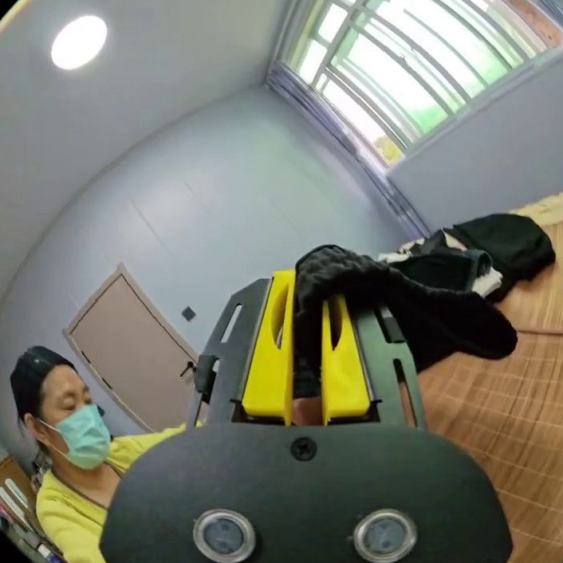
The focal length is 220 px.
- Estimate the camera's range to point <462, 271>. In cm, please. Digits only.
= 61.1
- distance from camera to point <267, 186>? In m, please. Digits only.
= 2.020
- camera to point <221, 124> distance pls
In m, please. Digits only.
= 1.997
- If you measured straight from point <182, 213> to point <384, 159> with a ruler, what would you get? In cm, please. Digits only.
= 208.5
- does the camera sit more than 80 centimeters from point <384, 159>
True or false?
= true
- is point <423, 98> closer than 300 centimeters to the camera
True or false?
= true
